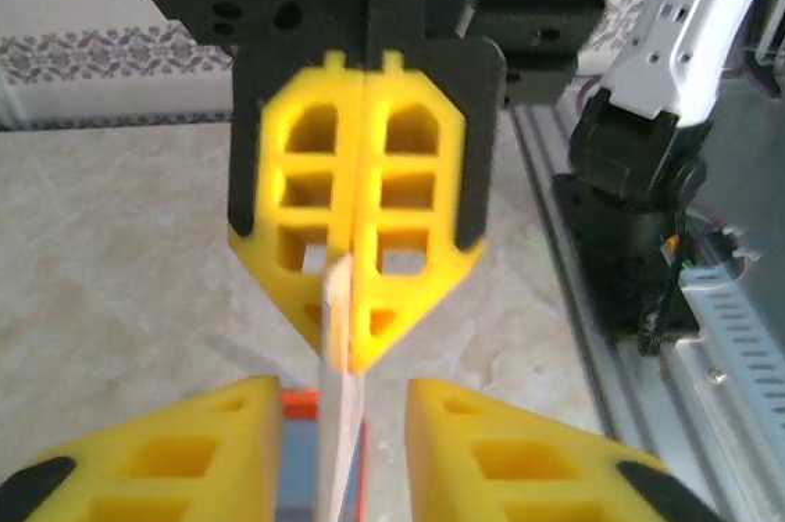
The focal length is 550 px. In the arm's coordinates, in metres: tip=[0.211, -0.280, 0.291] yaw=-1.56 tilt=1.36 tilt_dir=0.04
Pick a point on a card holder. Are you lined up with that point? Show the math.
Card holder: pixel (296, 479)
Where the gripper would land if it went straight down: (348, 429)
Offset right in the image: about -0.057 m
Offset up in the image: about 0.111 m (measured parallel to the ground, though from here the point appears below the landing spot)
Image right, in the arm's axes = (cos(yaw), sin(yaw)) = (cos(-1.56), sin(-1.56)) = (0.011, -1.000)
Image up, in the arm's axes = (-sin(yaw), cos(yaw)) = (1.000, 0.011)
Move = offset right * image right + offset up * image up = -0.057 * (0.011, -1.000) + 0.111 * (1.000, 0.011) = (0.110, 0.058) m
New position = tip + move = (0.211, -0.280) + (0.110, 0.058) = (0.321, -0.222) m
Distance to move = sqrt(0.110^2 + 0.058^2) = 0.124 m
Lined up (within 0.02 m)? 0.124 >= 0.02, so no
